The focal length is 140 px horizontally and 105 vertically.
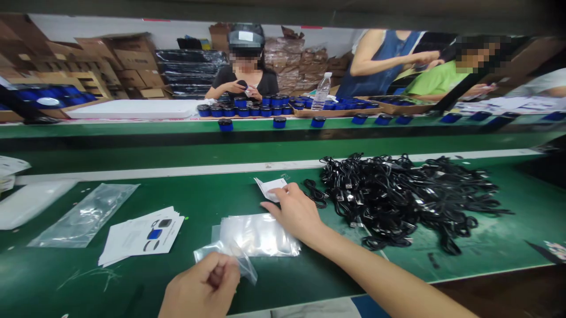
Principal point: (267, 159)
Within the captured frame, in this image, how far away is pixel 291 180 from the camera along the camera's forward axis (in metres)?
0.367

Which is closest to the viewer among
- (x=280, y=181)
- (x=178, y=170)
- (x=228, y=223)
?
(x=228, y=223)

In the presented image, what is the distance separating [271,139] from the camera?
884mm

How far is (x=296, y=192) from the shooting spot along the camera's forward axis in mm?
257

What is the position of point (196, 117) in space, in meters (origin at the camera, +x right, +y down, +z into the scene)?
(-0.376, -0.294, 0.736)

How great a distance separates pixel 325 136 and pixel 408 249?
0.967 metres

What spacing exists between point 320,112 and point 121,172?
2.803 ft

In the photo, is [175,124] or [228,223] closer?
[228,223]

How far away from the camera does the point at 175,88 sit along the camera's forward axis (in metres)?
2.285

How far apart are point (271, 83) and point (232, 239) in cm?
112.0

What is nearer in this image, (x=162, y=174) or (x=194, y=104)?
(x=162, y=174)

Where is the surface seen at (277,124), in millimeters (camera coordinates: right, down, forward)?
(50, -212, 653)

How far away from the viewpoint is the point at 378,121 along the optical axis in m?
0.707

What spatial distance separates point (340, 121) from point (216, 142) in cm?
69.1

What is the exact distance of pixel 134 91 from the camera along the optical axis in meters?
2.786

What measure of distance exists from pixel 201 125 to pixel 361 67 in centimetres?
98.7

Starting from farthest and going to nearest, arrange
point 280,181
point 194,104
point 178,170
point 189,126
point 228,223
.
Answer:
point 194,104 > point 189,126 > point 178,170 > point 280,181 > point 228,223

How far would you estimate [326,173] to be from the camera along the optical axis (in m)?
0.362

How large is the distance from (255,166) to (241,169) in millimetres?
43

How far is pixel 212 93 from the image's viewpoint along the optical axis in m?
0.882

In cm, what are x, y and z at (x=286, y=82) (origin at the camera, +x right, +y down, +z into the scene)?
(38.3, -204.0, 276.8)

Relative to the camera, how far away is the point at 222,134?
0.685 m

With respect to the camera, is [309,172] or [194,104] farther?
[194,104]
